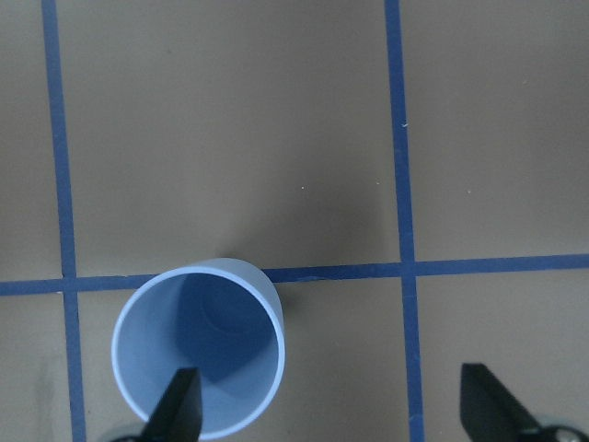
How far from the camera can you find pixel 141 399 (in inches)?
7.71

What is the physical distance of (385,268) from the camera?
292 millimetres

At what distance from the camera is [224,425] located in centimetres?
19.5

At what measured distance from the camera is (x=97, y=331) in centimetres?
29.8

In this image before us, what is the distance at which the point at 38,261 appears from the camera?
29.7cm

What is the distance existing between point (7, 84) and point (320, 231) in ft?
0.78

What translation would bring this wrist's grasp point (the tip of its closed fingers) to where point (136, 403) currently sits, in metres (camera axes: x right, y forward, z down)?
(-0.084, 0.032, 0.024)

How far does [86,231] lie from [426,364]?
9.93 inches

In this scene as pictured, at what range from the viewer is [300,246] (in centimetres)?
29.3

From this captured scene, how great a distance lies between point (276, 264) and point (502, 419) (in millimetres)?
193

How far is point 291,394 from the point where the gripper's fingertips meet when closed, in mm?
150

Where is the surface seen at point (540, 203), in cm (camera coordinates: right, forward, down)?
(16.6, 28.8, -1.2)

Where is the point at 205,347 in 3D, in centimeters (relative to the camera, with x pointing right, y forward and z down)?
(-5.6, 26.8, 7.8)

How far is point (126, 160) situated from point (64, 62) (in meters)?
0.08

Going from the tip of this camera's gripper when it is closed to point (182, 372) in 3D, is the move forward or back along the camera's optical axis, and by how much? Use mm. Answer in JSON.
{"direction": "back", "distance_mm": 20}

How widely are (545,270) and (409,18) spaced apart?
7.60 inches

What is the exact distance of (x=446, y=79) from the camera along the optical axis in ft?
0.94

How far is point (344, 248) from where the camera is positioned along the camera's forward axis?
0.960ft

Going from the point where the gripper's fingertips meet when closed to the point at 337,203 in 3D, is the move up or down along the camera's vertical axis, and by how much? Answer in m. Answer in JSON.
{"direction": "up", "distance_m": 0.070}

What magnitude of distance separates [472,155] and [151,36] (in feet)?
0.76

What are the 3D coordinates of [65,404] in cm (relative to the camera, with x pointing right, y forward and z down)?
(-16.2, 30.0, 12.9)

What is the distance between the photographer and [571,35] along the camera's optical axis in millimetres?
283
